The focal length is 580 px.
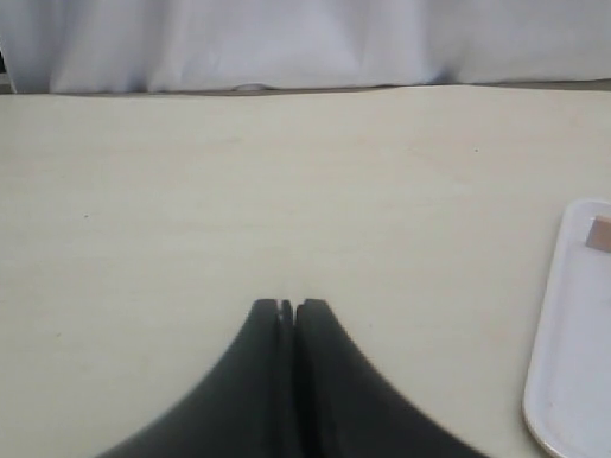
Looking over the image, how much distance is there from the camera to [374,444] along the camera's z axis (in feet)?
0.225

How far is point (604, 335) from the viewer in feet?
1.195

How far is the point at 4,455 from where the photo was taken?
30.1 centimetres

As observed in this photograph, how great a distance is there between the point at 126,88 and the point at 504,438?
540mm

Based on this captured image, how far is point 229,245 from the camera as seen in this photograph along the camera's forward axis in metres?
0.440

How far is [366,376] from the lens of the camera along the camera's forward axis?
0.088 metres

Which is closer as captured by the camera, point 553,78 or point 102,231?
point 102,231

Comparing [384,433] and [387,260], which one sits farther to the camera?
[387,260]

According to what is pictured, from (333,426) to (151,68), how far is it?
635 mm

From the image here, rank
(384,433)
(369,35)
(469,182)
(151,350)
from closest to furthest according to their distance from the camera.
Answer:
1. (384,433)
2. (151,350)
3. (469,182)
4. (369,35)

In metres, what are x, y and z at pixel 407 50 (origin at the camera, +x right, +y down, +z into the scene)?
(0.112, -0.197, 0.642)

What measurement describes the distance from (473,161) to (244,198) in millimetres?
215

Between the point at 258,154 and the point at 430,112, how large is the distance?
0.200 m

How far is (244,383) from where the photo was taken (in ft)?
0.273

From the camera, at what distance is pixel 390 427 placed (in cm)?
7.3

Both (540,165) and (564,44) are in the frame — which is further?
(564,44)

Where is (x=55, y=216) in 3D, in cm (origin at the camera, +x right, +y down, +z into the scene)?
(-20.2, -1.0, 47.1)

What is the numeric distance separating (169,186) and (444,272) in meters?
0.243

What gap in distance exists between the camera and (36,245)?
44.2cm

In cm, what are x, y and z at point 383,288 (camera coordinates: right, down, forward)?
(5.3, 4.1, 40.1)

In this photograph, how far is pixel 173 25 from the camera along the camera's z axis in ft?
2.022

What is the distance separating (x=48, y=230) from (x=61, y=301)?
3.45 inches

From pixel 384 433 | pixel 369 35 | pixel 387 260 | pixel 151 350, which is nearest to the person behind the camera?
pixel 384 433
